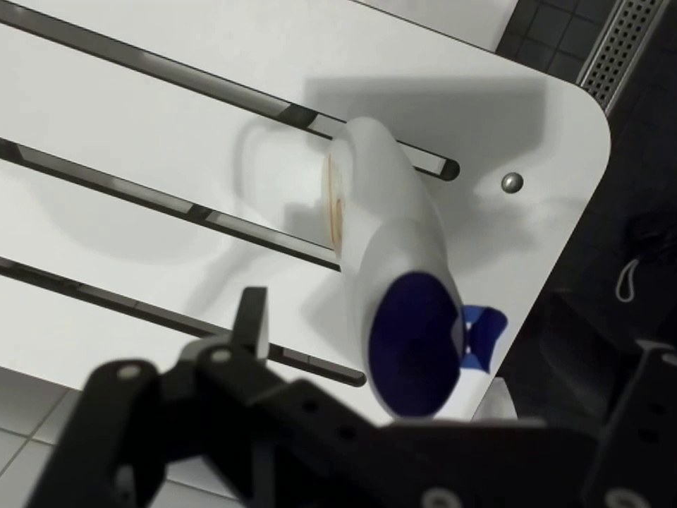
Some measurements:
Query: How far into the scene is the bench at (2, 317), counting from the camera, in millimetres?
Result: 388 millimetres
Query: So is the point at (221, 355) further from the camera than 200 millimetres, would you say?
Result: No
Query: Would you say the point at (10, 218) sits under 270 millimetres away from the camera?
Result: No
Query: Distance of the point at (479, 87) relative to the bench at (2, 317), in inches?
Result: 15.3 inches
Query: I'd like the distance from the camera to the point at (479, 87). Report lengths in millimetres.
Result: 340 millimetres
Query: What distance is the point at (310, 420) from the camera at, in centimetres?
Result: 8.7 centimetres
